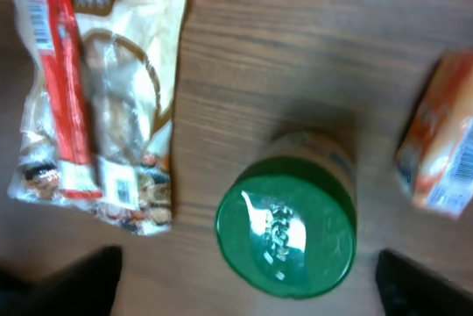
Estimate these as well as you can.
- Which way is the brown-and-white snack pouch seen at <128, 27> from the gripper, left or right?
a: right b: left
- b
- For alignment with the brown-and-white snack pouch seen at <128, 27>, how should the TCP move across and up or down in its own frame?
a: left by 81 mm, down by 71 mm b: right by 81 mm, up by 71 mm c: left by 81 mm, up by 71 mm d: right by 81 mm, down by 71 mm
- c
